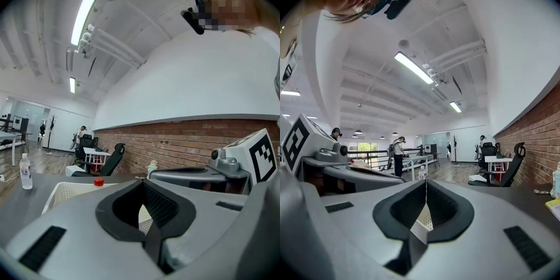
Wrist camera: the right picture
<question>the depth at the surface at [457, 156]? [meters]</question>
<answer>~4.648 meters.</answer>
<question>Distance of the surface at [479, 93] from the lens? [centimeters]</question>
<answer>~261.4 centimeters.</answer>
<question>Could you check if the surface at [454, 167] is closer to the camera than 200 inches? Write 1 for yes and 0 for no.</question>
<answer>1</answer>
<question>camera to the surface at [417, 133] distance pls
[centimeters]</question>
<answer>~626.1 centimeters.</answer>
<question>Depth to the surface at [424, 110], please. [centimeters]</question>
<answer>~543.2 centimeters.</answer>
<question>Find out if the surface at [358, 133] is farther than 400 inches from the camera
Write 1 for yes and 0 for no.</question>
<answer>0</answer>
